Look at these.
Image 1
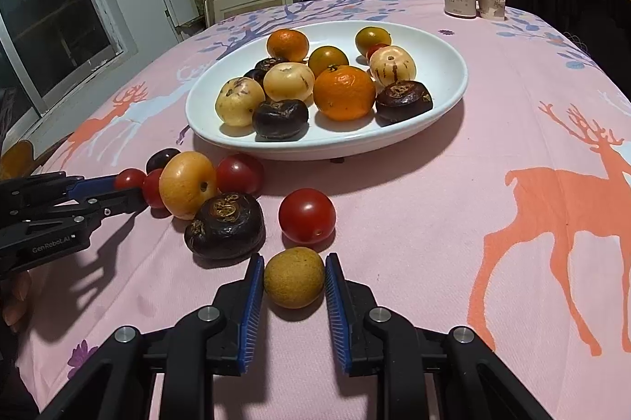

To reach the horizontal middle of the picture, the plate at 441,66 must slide left.
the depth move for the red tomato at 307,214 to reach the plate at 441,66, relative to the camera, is farther
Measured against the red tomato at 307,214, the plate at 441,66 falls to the right in the image.
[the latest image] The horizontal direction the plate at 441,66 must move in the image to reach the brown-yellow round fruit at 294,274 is left.
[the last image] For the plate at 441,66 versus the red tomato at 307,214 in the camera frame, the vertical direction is up.
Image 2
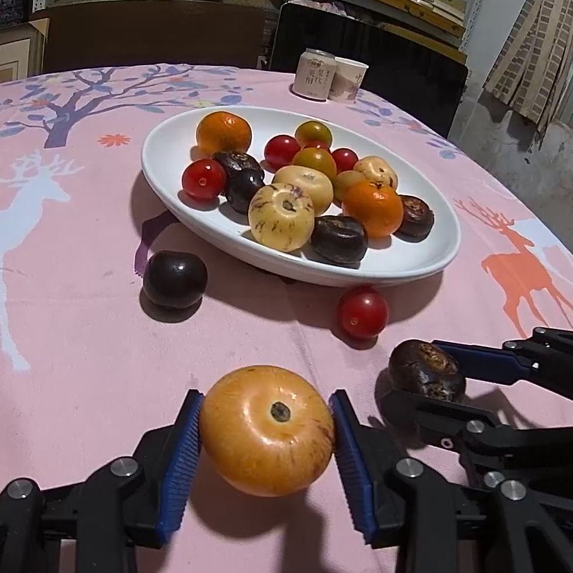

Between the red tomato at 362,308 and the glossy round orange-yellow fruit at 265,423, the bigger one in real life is the glossy round orange-yellow fruit.
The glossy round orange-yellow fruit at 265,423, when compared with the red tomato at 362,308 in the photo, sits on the left.
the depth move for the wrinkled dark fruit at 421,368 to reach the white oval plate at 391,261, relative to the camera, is farther
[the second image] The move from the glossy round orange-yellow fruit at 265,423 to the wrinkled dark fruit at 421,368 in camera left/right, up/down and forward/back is 2.9 inches to the right, 0.2 inches up and 2.2 inches forward.
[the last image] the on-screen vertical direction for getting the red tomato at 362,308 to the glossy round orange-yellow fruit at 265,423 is down
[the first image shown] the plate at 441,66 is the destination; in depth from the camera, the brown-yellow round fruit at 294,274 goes farther
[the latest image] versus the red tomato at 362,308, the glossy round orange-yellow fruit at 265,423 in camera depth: closer
